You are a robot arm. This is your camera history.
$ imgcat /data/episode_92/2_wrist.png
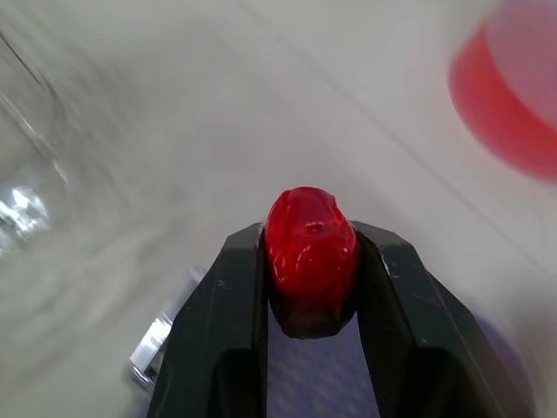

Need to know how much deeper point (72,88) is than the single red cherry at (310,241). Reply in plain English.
Behind the single red cherry at (310,241), at a greater camera distance, sits point (72,88), by 0.183 metres.

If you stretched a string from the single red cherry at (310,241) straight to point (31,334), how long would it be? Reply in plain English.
The distance from the single red cherry at (310,241) to point (31,334) is 0.196 metres.

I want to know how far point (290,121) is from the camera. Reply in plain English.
The scene depth at point (290,121) is 0.289 metres.

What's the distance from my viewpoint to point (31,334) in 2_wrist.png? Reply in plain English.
Relative to the camera, point (31,334) in 2_wrist.png sits at a depth of 0.198 metres.

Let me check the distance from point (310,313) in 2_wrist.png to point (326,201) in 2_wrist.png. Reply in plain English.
The actual distance between point (310,313) in 2_wrist.png and point (326,201) in 2_wrist.png is close to 0.025 metres.

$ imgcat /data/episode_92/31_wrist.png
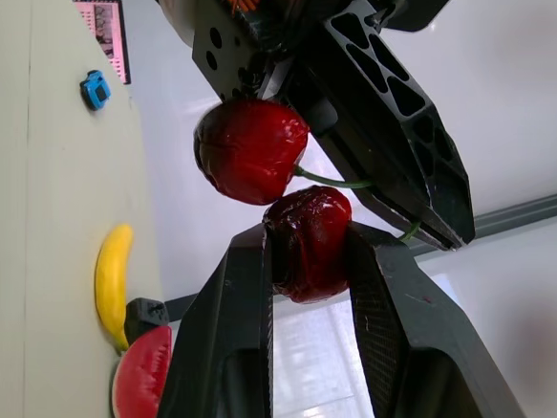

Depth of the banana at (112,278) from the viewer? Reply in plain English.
From the viewpoint of this photo, the banana at (112,278) is 0.434 metres away.

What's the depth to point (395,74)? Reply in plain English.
The scene depth at point (395,74) is 0.104 metres.

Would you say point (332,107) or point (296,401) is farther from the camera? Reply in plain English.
Checking point (332,107) against point (296,401), the farther from the camera turns out to be point (296,401).

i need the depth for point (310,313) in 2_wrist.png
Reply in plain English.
The depth of point (310,313) in 2_wrist.png is 0.077 metres.

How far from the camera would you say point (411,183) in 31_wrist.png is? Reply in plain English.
Point (411,183) in 31_wrist.png has a depth from the camera of 0.094 metres.

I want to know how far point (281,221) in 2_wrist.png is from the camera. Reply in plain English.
As far as I can tell, point (281,221) in 2_wrist.png is 0.080 metres from the camera.

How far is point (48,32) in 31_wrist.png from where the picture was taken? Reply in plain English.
The camera's distance to point (48,32) in 31_wrist.png comes out to 0.479 metres.

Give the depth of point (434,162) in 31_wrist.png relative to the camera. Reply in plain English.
Measured from the camera, point (434,162) in 31_wrist.png is 0.094 metres away.

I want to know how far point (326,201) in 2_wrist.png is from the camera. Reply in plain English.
As far as I can tell, point (326,201) in 2_wrist.png is 0.085 metres from the camera.

